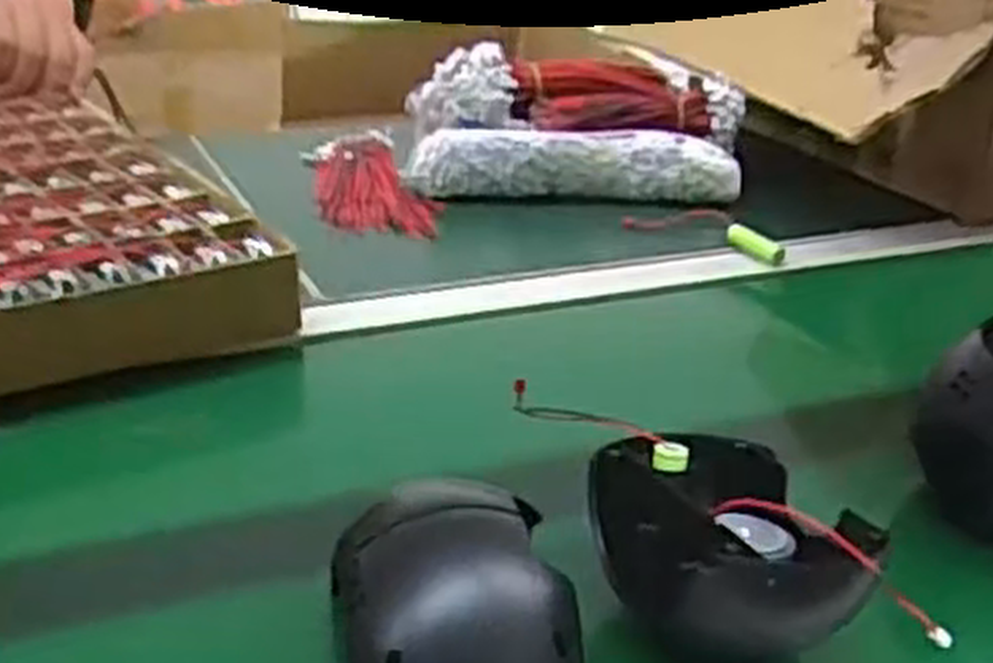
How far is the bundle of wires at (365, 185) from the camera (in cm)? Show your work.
Edges: (315, 203), (441, 204)
Physical size ~ 10.2 cm
Apparent size = sqrt((441 - 315)**2 + (204 - 203)**2) = 126 px
Focal length ~ 1230 px
Depth = focal length * physical size / apparent size = 1230 * 10.2 / 126 = 99.6 cm
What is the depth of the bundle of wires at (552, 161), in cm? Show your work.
Edges: (406, 105), (743, 114)
Physical size ~ 28.0 cm
Apparent size = sqrt((743 - 406)**2 + (114 - 105)**2) = 337 px
Depth = focal length * physical size / apparent size = 1230 * 28.0 / 337 = 102.2 cm
